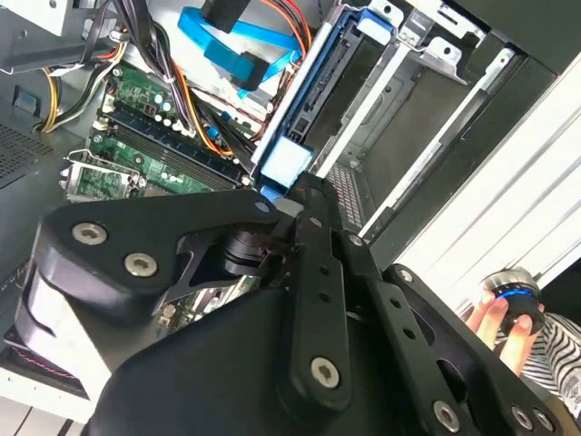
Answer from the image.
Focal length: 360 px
What's the camera depth reading for the surface at (316, 324)? (Unit: cm) Answer: 7.5
What's farther from the viewpoint: the surface at (331, 260) or the surface at (234, 320)? Answer: surface at (331, 260)
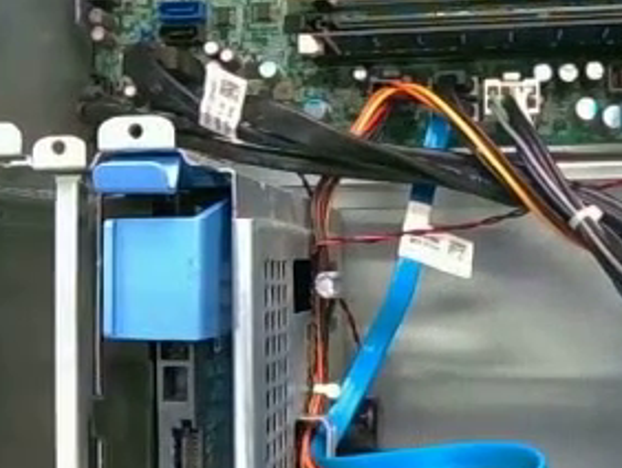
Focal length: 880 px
What's the camera depth reading for the surface at (131, 374)? (Unit: cm) Answer: 19.5
What's farther from the viewpoint: the surface at (164, 352) or the surface at (290, 16)? Answer: surface at (290, 16)
